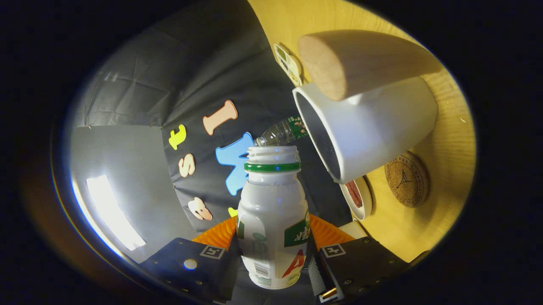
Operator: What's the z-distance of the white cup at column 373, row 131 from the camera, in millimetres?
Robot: approximately 52 mm
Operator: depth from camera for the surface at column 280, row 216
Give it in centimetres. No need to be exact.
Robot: approximately 8 cm
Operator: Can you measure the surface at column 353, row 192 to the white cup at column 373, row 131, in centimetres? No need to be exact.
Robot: approximately 32 cm
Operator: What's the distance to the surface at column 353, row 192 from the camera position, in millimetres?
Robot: approximately 305 mm
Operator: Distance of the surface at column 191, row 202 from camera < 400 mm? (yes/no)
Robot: no
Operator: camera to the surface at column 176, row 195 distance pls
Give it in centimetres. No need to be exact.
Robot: approximately 101 cm
